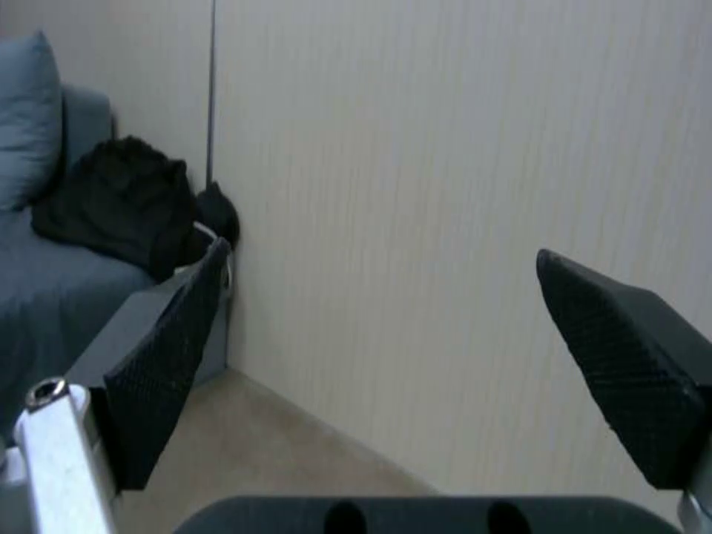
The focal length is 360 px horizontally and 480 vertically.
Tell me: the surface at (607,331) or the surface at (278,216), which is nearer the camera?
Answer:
the surface at (607,331)
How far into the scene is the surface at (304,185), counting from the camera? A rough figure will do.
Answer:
around 848 mm
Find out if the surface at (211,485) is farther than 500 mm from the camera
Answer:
yes
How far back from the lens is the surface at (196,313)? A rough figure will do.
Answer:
around 102 mm
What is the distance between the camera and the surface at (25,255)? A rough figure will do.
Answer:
around 708 mm
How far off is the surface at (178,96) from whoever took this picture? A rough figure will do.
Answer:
around 1014 mm
